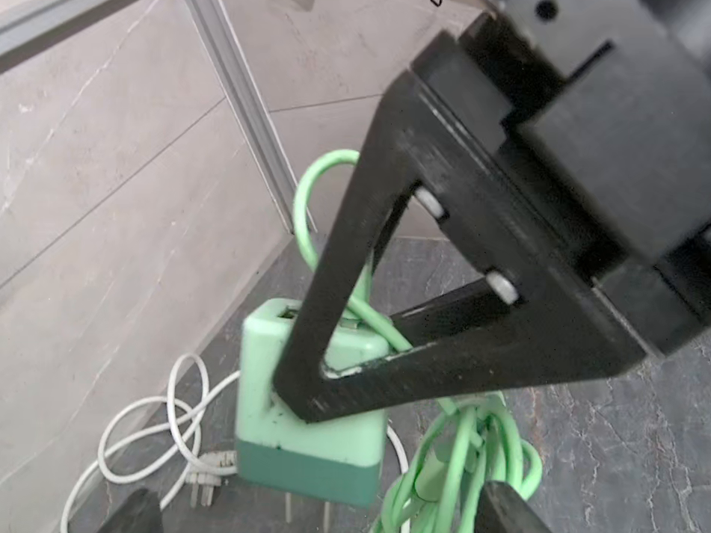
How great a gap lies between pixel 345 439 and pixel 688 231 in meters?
0.092

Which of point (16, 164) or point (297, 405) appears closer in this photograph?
point (297, 405)

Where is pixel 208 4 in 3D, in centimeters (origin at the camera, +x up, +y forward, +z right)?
(33.7, 65.4, -20.4)

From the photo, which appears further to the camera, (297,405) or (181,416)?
(181,416)

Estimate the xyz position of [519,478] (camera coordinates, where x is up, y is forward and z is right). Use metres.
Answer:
(-0.050, 0.134, 0.041)

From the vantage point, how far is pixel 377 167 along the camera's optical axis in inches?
4.01

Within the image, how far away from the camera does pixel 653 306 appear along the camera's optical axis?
90 mm

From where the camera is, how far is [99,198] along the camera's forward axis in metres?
0.574

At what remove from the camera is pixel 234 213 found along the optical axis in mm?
754

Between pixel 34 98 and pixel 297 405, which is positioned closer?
pixel 297 405

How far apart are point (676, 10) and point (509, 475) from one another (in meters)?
0.102

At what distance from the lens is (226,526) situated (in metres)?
0.478

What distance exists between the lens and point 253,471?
0.462 ft

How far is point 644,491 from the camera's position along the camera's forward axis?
1.305 ft

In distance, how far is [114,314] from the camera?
23.68 inches

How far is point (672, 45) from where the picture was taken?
2.73 inches

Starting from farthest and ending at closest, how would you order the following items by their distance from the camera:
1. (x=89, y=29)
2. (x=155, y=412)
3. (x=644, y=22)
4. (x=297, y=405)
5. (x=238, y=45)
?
(x=238, y=45) > (x=155, y=412) > (x=89, y=29) > (x=297, y=405) > (x=644, y=22)

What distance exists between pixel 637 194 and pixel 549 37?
24 millimetres

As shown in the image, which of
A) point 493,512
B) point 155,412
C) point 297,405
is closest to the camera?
point 493,512

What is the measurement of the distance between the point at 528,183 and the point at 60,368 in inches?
23.66

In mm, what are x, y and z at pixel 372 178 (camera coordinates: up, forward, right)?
(17, 103, 3)

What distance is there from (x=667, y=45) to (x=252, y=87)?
0.725m

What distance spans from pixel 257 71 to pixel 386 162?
67.7cm
